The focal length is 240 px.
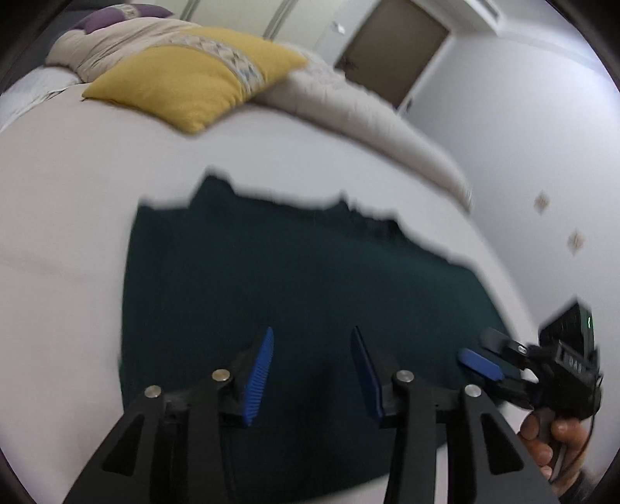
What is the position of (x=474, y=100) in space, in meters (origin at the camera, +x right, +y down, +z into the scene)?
(1.417, -1.442, 1.294)

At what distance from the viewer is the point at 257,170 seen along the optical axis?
0.978ft

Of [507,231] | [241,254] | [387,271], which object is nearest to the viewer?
[241,254]

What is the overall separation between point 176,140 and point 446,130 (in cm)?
224.5

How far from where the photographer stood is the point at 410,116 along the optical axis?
2125 mm

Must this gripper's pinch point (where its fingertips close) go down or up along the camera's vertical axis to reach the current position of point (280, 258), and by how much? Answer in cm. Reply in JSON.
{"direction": "up", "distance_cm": 4.2}

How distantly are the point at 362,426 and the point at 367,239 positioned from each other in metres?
0.212

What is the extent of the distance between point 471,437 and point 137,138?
418 millimetres

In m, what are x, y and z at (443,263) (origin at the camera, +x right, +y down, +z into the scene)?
(0.213, -0.005, 0.338)

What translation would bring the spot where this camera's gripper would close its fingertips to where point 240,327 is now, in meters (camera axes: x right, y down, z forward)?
(-0.044, 0.003, 0.009)

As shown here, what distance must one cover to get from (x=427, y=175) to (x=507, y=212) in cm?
91.9

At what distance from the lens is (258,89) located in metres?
0.406

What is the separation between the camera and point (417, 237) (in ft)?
1.285

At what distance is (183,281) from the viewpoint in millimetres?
141

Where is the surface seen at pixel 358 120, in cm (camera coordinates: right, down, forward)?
(13.8, -42.7, 58.7)

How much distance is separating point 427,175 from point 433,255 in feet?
1.745

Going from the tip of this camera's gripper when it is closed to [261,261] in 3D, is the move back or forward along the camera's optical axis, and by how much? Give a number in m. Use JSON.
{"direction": "forward", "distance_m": 0.050}

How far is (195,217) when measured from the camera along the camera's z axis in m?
0.179

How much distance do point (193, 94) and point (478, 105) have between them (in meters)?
2.172

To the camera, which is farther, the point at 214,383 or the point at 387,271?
the point at 387,271

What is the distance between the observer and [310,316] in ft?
0.551

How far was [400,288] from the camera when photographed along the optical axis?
0.766 feet

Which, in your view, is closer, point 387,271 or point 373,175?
point 387,271

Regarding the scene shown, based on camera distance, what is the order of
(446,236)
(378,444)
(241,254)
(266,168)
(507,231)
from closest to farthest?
1. (378,444)
2. (241,254)
3. (266,168)
4. (446,236)
5. (507,231)

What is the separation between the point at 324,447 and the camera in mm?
107

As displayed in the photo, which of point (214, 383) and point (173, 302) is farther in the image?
point (173, 302)

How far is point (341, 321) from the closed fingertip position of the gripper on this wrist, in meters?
0.052
